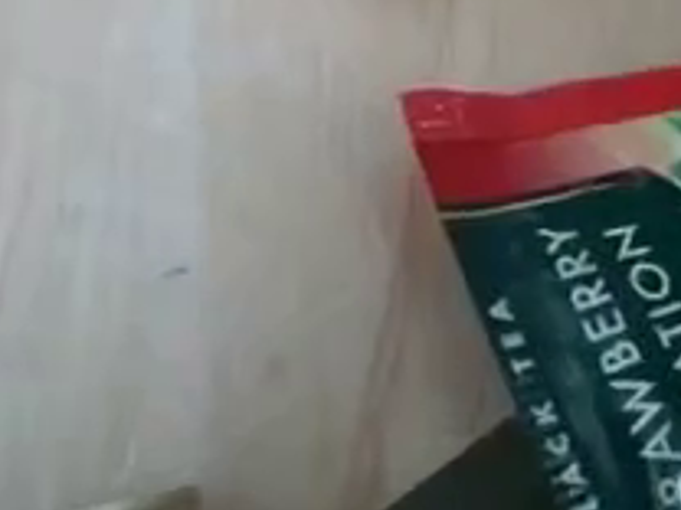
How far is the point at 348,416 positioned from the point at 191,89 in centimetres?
3.4

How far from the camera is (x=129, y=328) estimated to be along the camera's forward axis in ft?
0.330

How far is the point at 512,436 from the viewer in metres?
0.097

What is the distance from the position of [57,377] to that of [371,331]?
0.027 m

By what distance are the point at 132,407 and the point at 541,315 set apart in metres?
0.036

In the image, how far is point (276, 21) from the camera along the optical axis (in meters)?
0.107

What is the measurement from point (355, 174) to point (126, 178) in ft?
0.066

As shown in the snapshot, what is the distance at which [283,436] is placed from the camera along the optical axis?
0.330 feet

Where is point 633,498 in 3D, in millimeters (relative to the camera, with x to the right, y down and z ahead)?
(27, 23, 95)

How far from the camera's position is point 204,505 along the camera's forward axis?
0.098 metres

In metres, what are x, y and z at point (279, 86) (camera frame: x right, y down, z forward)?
(-0.005, -0.016, 0.106)

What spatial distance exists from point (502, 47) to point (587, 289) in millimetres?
28

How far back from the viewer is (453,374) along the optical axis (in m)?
0.104

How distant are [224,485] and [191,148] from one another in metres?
0.031

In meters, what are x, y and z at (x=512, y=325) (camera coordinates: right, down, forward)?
(0.016, 0.007, 0.098)

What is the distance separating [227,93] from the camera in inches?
4.15

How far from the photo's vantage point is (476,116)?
0.342 ft

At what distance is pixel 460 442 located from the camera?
0.102 meters
